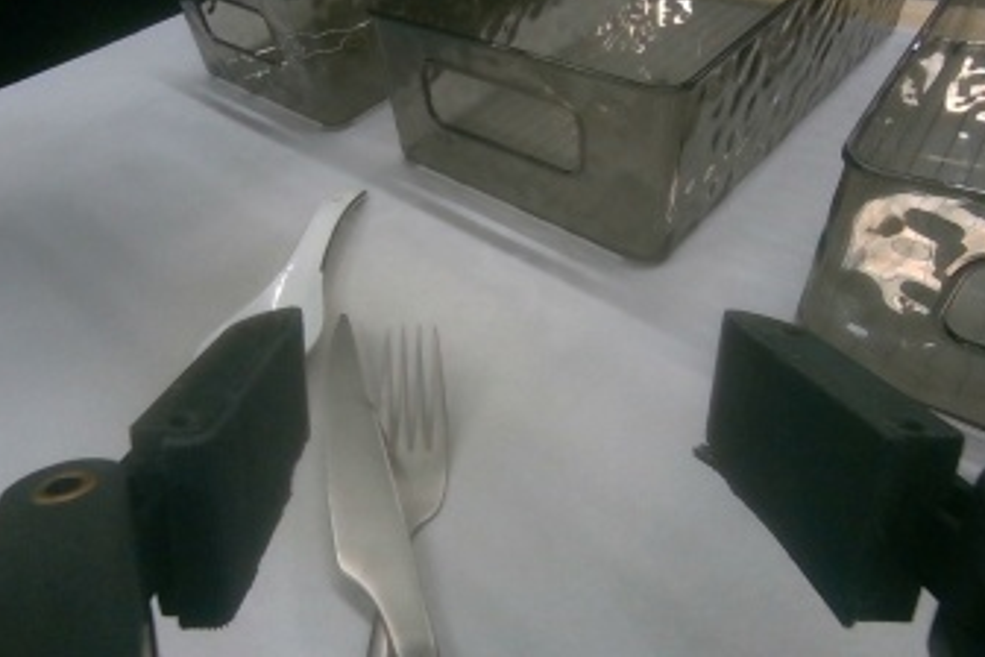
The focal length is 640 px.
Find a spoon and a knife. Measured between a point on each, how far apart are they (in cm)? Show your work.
Spoon: at (294, 291), depth ≈ 25.9 cm
Knife: at (376, 558), depth ≈ 17.4 cm
Offset across the image ≈ 8.6 cm
Depth offset = 25.9 - 17.4 = 8.5 cm
Total distance = √(offset across the image² + depth offset²) = √(8.6² + 8.5²) = 12.1 cm
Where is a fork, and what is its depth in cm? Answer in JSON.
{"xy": [411, 397], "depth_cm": 22.3}
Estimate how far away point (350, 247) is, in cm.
28.6
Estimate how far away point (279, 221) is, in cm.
30.7
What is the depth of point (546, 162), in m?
0.255
